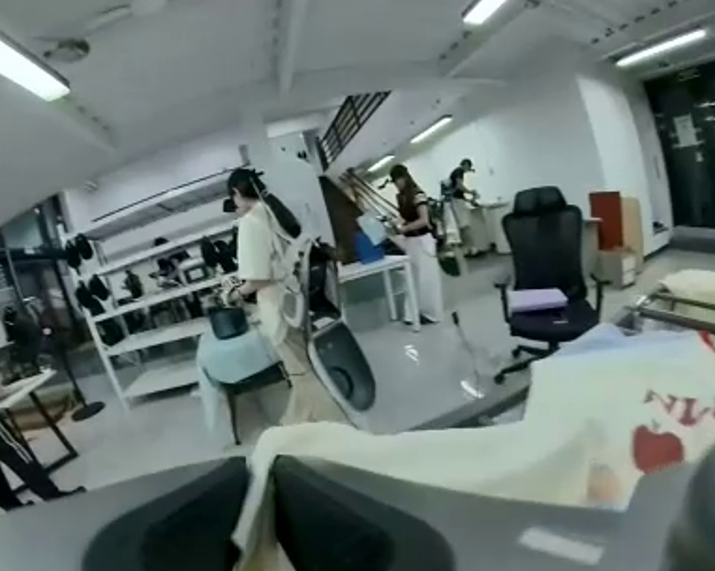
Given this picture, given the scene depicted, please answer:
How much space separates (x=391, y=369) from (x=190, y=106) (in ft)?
10.512

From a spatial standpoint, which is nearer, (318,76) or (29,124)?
(29,124)

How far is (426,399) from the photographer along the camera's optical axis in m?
1.786

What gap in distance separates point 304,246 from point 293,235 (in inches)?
3.67

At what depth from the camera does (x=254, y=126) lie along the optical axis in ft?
8.615

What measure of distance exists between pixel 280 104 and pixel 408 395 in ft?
9.764

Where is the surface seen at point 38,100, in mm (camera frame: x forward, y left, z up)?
(975, 2042, 1458)

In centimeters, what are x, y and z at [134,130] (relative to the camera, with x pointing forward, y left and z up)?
(218.7, 218.4, 175.7)

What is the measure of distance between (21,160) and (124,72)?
152.2 cm

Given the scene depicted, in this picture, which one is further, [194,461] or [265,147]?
[265,147]

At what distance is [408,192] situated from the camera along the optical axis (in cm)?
286.7

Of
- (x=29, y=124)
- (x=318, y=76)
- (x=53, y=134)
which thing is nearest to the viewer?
(x=29, y=124)

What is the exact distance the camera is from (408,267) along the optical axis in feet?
9.256

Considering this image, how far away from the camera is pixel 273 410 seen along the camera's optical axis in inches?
73.69

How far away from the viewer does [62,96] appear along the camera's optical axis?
123.4cm

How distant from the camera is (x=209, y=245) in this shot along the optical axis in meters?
2.087

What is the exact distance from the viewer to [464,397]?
173.5 centimetres

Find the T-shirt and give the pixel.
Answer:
[607, 406]
